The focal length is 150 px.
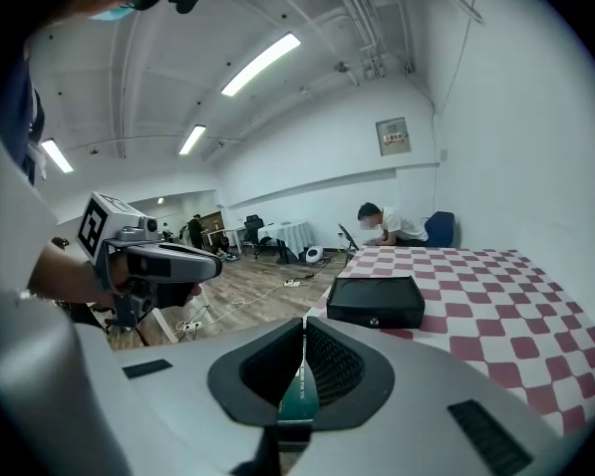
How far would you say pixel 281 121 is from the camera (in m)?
2.73

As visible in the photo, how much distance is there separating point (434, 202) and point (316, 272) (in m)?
2.11

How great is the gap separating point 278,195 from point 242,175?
1.35 metres

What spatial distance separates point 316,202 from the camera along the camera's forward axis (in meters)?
2.91

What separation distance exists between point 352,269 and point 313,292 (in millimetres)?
1311

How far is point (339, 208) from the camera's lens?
8.815ft

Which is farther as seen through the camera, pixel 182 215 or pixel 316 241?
pixel 182 215

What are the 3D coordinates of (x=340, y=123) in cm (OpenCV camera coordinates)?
(70.1, -194.1, 214.7)

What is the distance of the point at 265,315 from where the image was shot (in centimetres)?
156.8

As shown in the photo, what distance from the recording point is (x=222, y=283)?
8.458ft

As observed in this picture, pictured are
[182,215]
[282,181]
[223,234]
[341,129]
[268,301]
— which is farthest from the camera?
[182,215]

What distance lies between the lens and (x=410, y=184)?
1850mm

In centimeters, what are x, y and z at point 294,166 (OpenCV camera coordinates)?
(-6.9, -144.6, 289.9)

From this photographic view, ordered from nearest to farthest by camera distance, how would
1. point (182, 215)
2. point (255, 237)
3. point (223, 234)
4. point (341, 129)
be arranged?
point (341, 129) → point (255, 237) → point (223, 234) → point (182, 215)

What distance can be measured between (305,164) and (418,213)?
215.0cm

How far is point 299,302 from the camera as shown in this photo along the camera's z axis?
5.587 ft

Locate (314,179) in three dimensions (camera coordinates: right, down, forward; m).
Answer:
(0.316, -1.113, 2.752)

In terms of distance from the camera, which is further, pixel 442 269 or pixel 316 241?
pixel 316 241

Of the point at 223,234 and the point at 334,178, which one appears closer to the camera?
the point at 334,178

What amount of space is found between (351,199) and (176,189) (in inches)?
184.52

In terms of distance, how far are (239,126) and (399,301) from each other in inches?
162.66

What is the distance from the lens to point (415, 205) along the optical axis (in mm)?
1878

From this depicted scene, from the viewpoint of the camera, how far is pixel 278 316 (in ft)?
5.00
